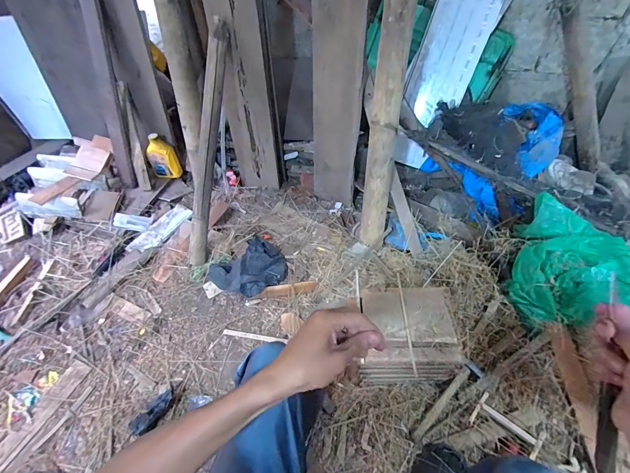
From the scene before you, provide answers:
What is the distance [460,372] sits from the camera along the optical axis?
2.799 feet

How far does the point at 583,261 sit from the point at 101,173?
1.73 m

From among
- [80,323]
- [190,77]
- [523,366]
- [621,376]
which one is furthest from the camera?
[190,77]

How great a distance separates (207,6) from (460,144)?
0.93m

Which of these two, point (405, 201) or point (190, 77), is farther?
point (190, 77)

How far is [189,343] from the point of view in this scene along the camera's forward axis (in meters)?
0.99

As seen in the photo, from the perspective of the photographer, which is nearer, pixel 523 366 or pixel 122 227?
pixel 523 366

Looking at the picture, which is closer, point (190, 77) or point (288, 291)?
point (288, 291)

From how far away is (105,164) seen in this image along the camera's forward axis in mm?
1370

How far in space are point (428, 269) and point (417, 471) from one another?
0.53 meters

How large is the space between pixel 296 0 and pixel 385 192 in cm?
95.2

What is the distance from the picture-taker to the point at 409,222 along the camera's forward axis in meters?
1.09

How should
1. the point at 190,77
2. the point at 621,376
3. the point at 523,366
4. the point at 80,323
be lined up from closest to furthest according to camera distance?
the point at 621,376, the point at 523,366, the point at 80,323, the point at 190,77

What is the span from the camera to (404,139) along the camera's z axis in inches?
50.67

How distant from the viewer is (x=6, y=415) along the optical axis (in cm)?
86.0

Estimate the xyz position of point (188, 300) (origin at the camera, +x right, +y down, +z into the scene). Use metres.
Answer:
(-0.421, 0.212, 1.084)

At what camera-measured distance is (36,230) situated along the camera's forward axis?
4.215 feet

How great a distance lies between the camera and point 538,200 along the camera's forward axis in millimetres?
932

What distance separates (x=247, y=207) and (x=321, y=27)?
28.03 inches

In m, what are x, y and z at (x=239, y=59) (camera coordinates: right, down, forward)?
(-0.266, -0.621, 1.145)

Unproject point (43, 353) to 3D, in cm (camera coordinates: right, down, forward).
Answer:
(-80.5, 34.6, 96.7)

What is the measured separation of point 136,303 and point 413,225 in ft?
3.21

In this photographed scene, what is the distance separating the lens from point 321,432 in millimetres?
832
